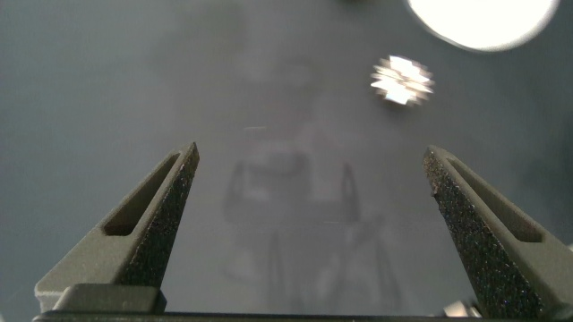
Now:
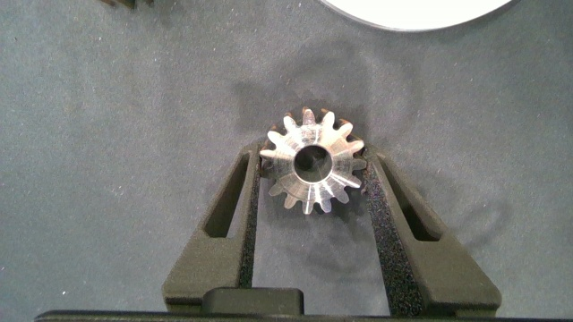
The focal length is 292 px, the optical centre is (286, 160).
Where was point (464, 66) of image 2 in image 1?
[470, 63]
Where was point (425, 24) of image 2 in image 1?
[458, 39]
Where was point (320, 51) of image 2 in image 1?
[411, 40]
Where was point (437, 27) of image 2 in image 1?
[462, 42]
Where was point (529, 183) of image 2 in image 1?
[493, 127]
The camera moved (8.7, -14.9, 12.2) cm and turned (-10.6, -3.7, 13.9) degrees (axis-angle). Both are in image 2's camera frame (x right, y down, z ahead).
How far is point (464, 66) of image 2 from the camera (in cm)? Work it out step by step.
Same point in image 1: (470, 63)
Lens distortion: small
Corrected for the turn = (470, 63) rotated by (10.6, 3.7, -13.9) degrees = (478, -60)
Disparity in y = -60 - 66 = -126 px
Pixels from centre = -60 - 160 = -220 px
Depth = (focal length * move down - pixels from centre * move ahead) / disparity = (292 * (-14.9) - (-220) * 12.2) / (-126) = (-4350.8 - (-2684)) / (-126) = -1666.8 / (-126) = 13.2 cm
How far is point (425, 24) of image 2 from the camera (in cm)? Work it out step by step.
Same point in image 1: (458, 39)
Lens distortion: small
Corrected for the turn = (458, 39) rotated by (10.6, 3.7, -13.9) degrees = (460, -86)
Disparity in y = -86 - 24 = -110 px
Pixels from centre = -86 - 160 = -246 px
Depth = (focal length * move down - pixels from centre * move ahead) / disparity = (292 * (-14.9) - (-246) * 12.2) / (-110) = (-4350.8 - (-3001.2)) / (-110) = -1349.6 / (-110) = 12.3 cm
